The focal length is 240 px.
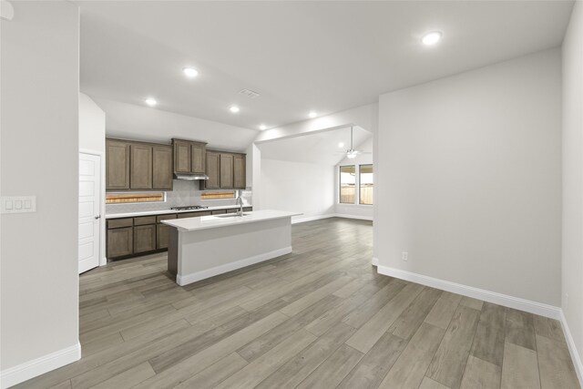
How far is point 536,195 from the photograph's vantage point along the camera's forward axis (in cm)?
264

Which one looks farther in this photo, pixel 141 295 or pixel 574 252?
pixel 141 295

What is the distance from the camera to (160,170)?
17.7ft

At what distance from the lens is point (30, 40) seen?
5.66ft

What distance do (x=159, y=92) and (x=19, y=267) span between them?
2.99 metres

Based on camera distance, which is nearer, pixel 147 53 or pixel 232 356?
pixel 232 356

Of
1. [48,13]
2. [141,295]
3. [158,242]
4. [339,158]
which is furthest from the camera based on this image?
[339,158]

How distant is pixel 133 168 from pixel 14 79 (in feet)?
11.8

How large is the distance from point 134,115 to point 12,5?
313cm

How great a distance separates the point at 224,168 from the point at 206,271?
356 centimetres

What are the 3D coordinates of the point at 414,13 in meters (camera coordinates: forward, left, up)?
(2.03, -1.04, 1.54)

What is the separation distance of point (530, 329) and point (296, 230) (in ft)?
18.7

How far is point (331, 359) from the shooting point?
6.42 ft

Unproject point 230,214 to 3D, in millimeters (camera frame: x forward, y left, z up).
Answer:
(4605, 1165, -385)

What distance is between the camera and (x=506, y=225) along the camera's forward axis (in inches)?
111

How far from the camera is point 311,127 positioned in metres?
5.28

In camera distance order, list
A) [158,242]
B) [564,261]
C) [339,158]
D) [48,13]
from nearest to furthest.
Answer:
1. [48,13]
2. [564,261]
3. [158,242]
4. [339,158]

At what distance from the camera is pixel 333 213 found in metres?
11.0

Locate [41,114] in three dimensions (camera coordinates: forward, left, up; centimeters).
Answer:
(177, 185, 59)

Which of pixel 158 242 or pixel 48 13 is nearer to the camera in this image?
pixel 48 13

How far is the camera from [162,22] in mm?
2166

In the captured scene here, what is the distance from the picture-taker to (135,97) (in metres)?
4.01

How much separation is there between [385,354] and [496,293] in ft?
6.18
